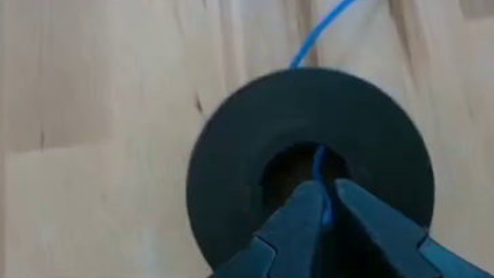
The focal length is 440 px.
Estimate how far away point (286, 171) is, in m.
0.123
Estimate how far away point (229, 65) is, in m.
0.164
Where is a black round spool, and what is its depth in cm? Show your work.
Position in the image: (303, 107)
Opposite edges: (187, 181), (420, 136)
Size in pixels = sqrt((420 - 187)**2 + (181 - 136)**2) = 237 px
Real size ~ 6.4 cm
Distance from the camera = focal length * real size / size in pixels = 440 * 6.4 / 237 = 11.9 cm
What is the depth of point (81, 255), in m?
0.157
